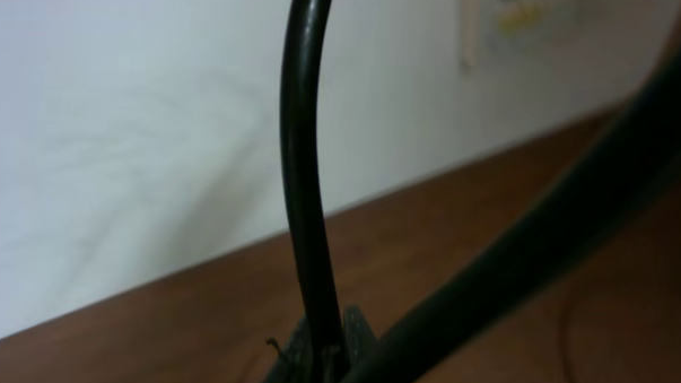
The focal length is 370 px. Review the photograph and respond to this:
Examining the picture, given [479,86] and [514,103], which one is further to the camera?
[514,103]

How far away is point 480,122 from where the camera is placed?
1.356 ft

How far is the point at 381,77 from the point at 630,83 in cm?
32.4

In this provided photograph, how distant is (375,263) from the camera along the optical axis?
391mm

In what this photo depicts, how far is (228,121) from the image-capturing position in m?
0.32

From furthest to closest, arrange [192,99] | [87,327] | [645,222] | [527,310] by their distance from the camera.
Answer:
[87,327] → [645,222] → [527,310] → [192,99]

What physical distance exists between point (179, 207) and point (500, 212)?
1.117 ft

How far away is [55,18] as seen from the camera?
0.770 ft

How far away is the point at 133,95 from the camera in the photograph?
283 millimetres

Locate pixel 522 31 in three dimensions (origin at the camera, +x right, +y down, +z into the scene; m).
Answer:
(0.166, -0.146, 0.337)

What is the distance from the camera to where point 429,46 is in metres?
0.33

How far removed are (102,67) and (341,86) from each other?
7.39 inches

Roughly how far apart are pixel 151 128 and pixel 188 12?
0.10 metres

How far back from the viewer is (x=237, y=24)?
270 millimetres

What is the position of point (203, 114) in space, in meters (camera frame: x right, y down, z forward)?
(-0.117, -0.066, 0.311)

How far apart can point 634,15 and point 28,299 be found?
712 mm

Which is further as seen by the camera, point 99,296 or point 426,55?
point 99,296

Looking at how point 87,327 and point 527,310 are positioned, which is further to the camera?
point 87,327

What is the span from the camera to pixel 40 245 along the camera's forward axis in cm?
35.6

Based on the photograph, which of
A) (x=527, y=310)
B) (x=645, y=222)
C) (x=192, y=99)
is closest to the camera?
(x=192, y=99)

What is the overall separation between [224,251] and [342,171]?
0.577 ft

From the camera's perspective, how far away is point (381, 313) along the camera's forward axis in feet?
1.16

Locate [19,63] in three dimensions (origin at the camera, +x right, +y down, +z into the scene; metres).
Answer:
(-0.220, -0.088, 0.246)
